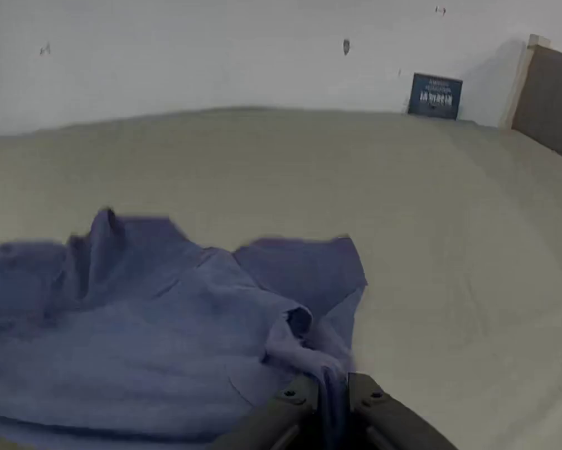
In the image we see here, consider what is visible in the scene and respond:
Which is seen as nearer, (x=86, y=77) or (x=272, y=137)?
(x=272, y=137)

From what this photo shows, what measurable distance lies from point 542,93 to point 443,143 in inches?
16.35

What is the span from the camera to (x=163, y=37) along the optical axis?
79.2cm

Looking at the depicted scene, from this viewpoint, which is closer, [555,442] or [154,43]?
[555,442]

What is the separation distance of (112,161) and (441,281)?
651 millimetres

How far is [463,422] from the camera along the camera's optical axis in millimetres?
207

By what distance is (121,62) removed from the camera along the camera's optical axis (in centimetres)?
83.0

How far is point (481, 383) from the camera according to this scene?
232 millimetres

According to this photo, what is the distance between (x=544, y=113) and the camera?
0.648m

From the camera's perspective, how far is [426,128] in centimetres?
74.8

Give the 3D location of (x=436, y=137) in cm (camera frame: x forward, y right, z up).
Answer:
(69.4, 37.3, 22.1)

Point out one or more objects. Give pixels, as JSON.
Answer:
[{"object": "fabric", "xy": [127, 330]}]

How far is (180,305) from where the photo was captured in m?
0.270

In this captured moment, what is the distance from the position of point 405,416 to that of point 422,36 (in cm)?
100.2

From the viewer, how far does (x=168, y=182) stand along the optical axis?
527 millimetres

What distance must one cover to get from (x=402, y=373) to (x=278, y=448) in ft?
0.763

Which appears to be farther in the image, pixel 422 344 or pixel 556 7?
pixel 556 7

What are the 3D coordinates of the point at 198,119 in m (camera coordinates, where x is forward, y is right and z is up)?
(0.802, -0.224, 0.275)
